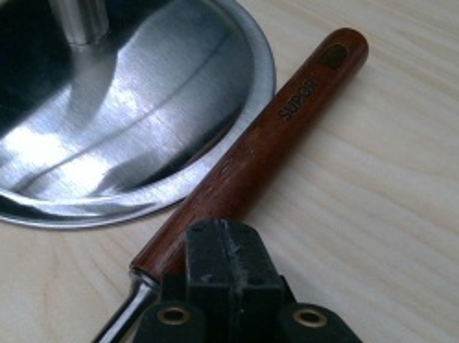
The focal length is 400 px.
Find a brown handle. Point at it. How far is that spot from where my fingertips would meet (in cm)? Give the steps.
Where the fingertips would meet: pixel (210, 244), depth ≈ 11.2 cm
Brown handle: pixel (223, 198), depth ≈ 10.6 cm
Forward = object depth - fingertip depth = 10.6 - 11.2 = -0.6 cm
Right of the fingertips ≈ 0.3 cm
Down from the fingertips ≈ -1.3 cm
Total distance = √(forward² + right² + down²) = √((-0.6)² + 0.3² + (-1.3)²) = 1.5 cm
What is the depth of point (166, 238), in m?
0.098
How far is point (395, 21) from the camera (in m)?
0.178
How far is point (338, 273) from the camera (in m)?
0.124
